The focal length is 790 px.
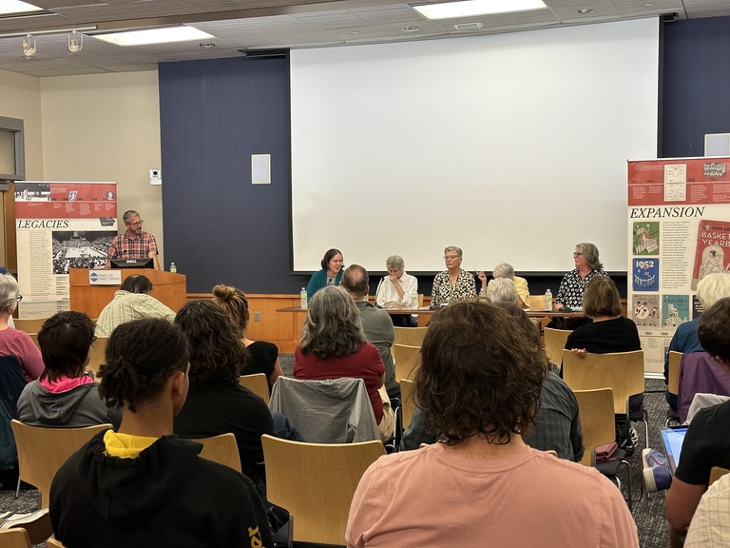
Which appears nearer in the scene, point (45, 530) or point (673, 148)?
point (45, 530)

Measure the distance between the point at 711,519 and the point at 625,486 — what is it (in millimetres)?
3695

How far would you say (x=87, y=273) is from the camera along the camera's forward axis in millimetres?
8930

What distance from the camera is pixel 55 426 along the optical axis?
3518mm

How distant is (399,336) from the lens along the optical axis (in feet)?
20.8

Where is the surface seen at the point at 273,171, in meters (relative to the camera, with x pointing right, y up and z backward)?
(-1.20, 1.34, -10.33)

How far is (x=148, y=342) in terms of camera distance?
5.69 feet

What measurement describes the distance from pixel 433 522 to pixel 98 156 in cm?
1092

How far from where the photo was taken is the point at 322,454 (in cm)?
273

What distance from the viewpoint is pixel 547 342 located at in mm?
6055

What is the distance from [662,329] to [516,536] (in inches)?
276

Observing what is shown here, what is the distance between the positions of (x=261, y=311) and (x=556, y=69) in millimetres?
4754

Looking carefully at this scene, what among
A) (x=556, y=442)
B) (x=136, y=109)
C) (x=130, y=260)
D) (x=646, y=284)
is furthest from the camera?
(x=136, y=109)

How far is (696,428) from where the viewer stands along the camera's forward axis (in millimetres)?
2117

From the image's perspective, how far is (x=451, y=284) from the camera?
8.37 metres

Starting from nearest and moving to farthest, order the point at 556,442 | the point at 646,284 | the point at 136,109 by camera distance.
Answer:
1. the point at 556,442
2. the point at 646,284
3. the point at 136,109

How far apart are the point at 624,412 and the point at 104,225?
7.80 m

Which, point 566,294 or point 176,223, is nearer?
point 566,294

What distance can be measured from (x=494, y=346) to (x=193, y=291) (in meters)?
9.72

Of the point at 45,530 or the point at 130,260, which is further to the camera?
the point at 130,260

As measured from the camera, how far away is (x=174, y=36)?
9.27 meters

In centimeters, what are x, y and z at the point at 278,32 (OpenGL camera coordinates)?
(-100, 277, -905)

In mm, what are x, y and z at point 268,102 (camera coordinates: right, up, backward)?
(-1260, 2241, -10289)
